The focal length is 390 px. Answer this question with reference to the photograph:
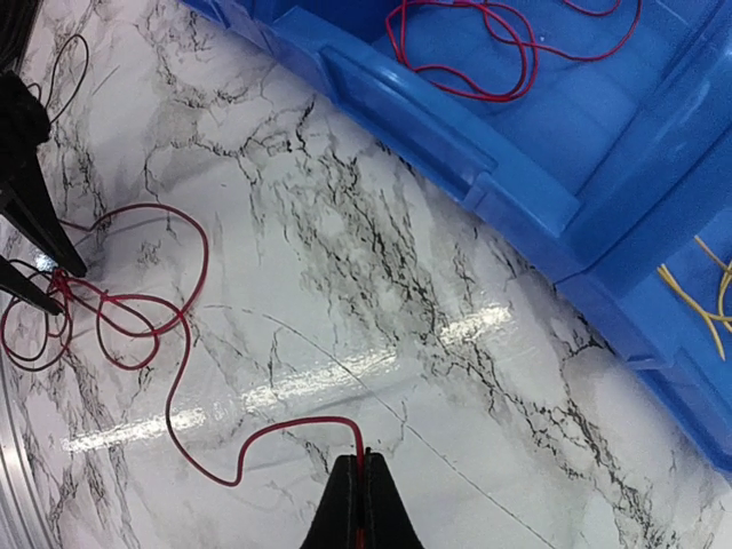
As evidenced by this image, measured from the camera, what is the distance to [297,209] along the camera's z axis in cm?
17.3

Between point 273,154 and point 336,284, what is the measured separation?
0.071 meters

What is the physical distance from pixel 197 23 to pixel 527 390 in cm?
28.4

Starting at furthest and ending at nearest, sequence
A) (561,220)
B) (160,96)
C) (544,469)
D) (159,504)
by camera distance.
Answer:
(160,96), (159,504), (544,469), (561,220)

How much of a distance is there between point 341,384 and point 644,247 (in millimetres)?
120

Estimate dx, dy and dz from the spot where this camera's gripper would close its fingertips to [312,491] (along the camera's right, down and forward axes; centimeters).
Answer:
(-2.0, 4.1, 5.5)

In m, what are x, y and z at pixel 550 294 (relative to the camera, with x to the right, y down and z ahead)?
(0.080, 0.009, 0.150)

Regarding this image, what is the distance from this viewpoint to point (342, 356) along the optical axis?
0.518 feet

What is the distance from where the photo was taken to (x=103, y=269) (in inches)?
7.30

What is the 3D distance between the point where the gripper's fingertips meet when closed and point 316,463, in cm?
6.6

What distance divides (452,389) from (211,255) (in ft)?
0.399

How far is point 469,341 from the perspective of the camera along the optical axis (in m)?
0.151

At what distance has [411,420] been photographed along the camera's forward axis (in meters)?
0.149

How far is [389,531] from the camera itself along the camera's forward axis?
6.0cm

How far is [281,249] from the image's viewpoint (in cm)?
17.1

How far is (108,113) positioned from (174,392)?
0.183 metres

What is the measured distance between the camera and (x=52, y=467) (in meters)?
0.169

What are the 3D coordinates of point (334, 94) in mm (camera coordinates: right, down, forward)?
(-9, -69, 143)

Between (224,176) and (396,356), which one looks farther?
(224,176)

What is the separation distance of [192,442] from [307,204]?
12.2 centimetres

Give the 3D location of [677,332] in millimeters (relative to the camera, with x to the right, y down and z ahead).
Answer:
(94, 18, 88)

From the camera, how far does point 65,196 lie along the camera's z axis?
0.663 ft

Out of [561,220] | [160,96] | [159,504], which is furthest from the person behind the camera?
[160,96]

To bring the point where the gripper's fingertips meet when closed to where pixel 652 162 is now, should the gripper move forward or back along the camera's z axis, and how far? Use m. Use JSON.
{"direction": "back", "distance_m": 0.024}

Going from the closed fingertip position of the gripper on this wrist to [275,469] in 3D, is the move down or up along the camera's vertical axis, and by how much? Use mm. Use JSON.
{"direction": "down", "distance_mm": 33}

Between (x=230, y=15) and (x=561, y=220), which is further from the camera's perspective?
(x=230, y=15)

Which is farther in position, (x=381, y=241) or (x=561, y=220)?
(x=381, y=241)
